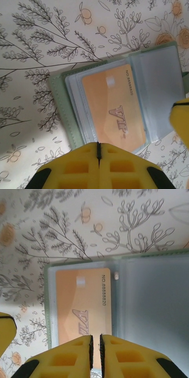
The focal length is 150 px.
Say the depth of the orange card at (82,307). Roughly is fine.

134 mm

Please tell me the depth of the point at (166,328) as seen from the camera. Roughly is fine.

109 mm

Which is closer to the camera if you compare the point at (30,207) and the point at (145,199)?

the point at (145,199)

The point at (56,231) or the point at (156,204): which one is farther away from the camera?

the point at (56,231)

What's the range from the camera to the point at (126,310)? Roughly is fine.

122 mm

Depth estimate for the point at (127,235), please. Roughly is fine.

124 mm

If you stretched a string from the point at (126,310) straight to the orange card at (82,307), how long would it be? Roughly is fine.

38 mm

